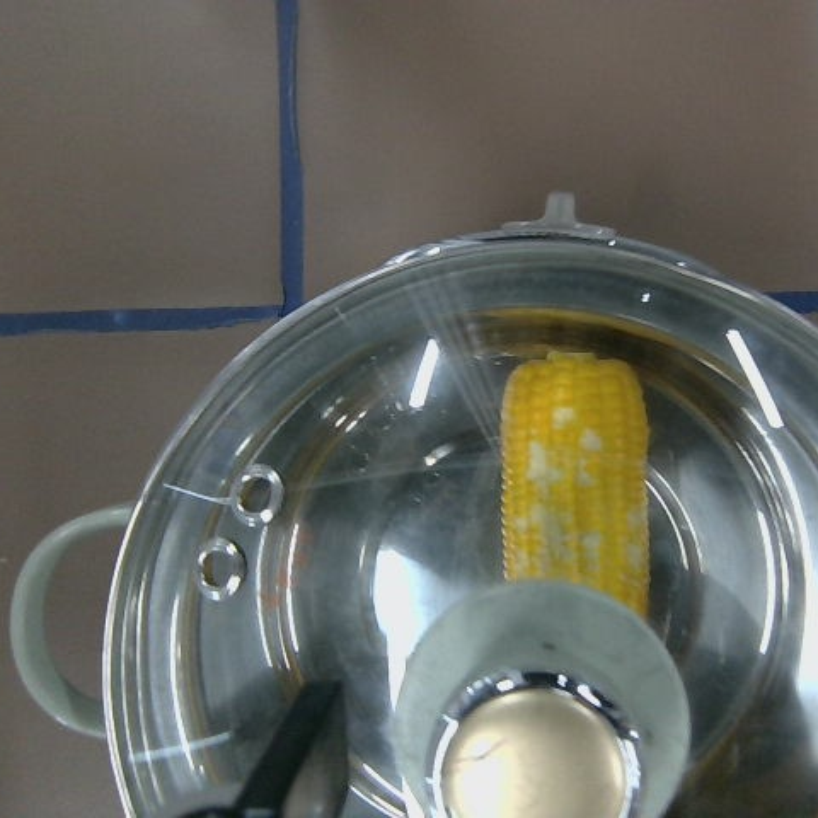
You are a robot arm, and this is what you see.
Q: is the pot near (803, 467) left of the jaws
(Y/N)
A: N
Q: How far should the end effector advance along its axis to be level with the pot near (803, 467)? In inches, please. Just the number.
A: 3.6
